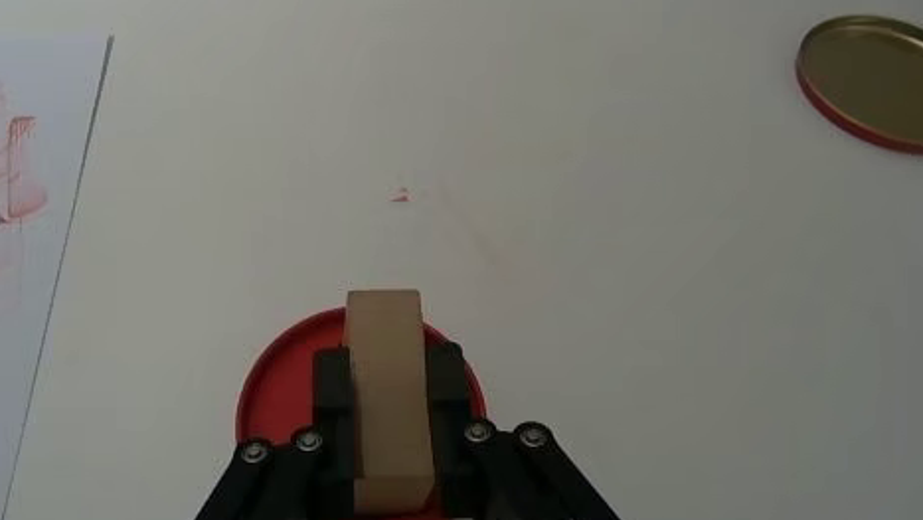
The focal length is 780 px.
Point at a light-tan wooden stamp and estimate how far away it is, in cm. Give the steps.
Location: (388, 396)
Edge pixels: (382, 289), (396, 513)
Size in pixels = √((396 - 382)² + (513 - 289)²) = 224 px
Physical size ≈ 4.7 cm
Depth = focal length · physical size / size in pixels = 780 · 4.7 / 224 = 16.4 cm
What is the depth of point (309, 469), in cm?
14.3
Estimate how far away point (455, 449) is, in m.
0.15
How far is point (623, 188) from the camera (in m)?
0.26
